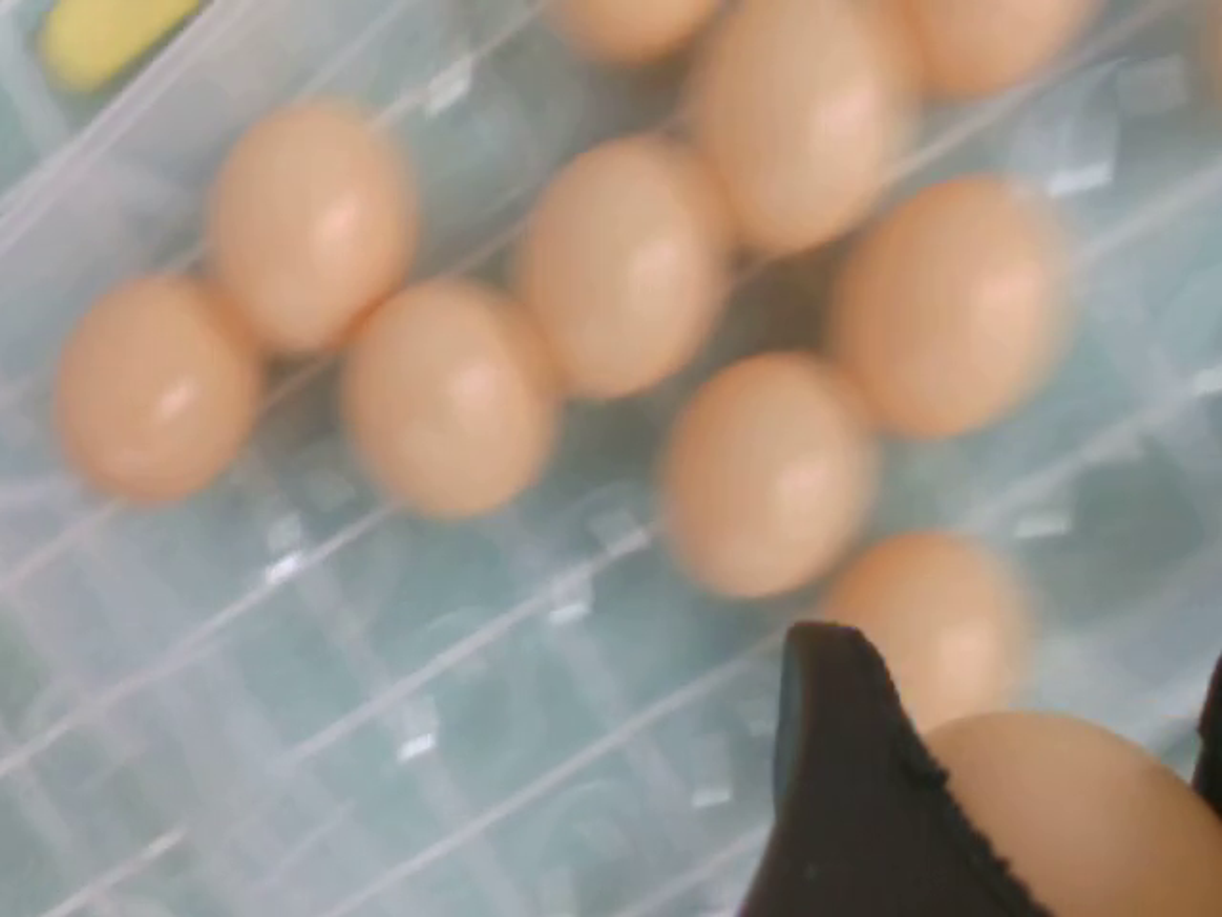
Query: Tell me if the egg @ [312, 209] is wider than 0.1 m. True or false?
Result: false
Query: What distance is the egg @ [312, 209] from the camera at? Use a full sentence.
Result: The egg @ [312, 209] is at a depth of 0.253 m.
